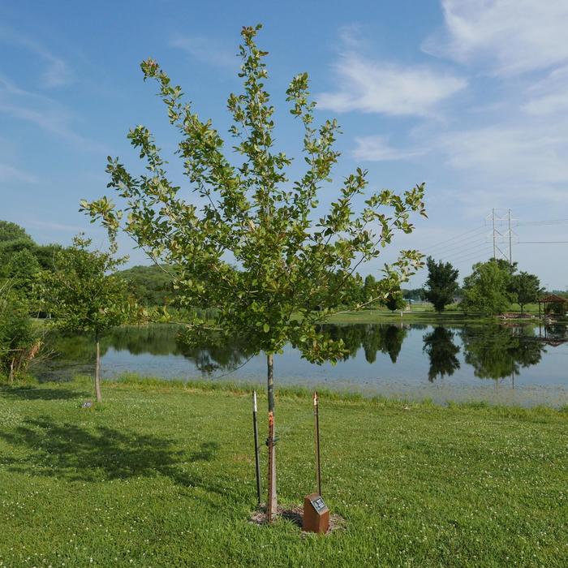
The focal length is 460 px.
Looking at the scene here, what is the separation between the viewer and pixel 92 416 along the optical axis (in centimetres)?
1420

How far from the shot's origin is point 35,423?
13.2 meters

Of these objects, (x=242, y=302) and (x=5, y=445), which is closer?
(x=242, y=302)

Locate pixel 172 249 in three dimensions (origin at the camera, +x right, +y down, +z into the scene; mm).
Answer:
(-1648, -509, 6805)

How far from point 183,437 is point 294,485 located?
4.73 meters

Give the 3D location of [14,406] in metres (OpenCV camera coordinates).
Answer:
(-9.38, 4.25, 16.02)

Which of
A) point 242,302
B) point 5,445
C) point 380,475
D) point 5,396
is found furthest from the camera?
point 5,396

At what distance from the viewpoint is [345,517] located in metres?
6.73

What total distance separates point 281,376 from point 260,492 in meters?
22.8

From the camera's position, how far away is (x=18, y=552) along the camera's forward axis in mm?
5762

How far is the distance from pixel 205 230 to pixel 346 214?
204 cm

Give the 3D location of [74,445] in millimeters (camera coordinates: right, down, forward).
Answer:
(-4952, 3821, 10875)

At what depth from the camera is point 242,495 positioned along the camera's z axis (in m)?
7.64

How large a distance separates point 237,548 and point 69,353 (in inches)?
1470

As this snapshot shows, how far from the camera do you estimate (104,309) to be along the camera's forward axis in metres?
6.54

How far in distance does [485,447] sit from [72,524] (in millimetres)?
8621

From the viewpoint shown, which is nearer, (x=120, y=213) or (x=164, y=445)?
(x=120, y=213)

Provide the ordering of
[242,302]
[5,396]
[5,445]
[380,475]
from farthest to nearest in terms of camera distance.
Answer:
1. [5,396]
2. [5,445]
3. [380,475]
4. [242,302]

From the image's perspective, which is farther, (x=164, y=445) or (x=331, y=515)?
(x=164, y=445)

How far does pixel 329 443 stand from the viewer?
37.8 ft

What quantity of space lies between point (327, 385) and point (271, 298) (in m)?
20.6

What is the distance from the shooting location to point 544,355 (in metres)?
39.4

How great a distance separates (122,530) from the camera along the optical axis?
6309 millimetres
